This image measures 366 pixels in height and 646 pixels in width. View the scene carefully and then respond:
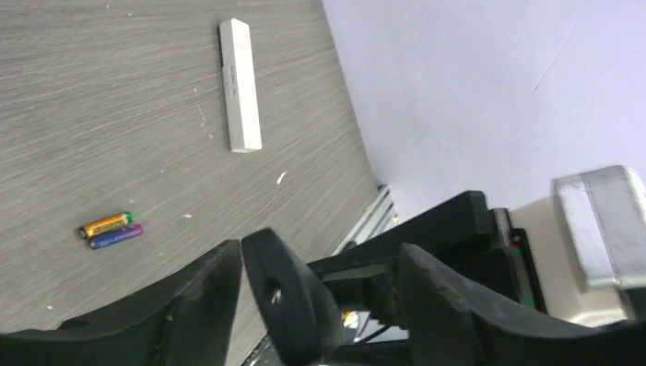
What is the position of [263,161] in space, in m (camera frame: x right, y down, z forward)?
(-0.077, -0.027, 0.515)

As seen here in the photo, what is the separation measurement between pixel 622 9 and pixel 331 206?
51.2 cm

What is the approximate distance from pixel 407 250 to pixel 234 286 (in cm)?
6.0

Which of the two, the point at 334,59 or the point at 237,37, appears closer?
the point at 237,37

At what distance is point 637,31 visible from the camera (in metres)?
0.575

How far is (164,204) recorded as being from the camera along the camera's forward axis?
381mm

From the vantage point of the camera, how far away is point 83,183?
31.9 centimetres

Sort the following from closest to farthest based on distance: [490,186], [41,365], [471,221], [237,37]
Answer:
[41,365]
[471,221]
[237,37]
[490,186]

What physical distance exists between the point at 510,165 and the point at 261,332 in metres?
0.527

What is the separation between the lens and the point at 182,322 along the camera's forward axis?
8.6 cm

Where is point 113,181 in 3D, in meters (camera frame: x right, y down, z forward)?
(-0.179, -0.001, 0.341)

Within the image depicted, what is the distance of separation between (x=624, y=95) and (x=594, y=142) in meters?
0.081

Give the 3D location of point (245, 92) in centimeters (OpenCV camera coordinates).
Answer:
(-9.0, -10.5, 46.9)

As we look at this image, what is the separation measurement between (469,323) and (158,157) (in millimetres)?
364

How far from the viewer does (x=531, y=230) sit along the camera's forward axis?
0.187 meters

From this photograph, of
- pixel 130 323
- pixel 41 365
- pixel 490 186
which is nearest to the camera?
pixel 41 365

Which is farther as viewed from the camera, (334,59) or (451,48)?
(334,59)

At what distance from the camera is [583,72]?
62.0 cm

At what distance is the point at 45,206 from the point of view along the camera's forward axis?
0.294 metres

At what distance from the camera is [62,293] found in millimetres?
294

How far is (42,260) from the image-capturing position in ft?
0.940

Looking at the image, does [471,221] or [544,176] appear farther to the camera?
[544,176]

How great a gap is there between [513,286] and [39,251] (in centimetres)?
31.1
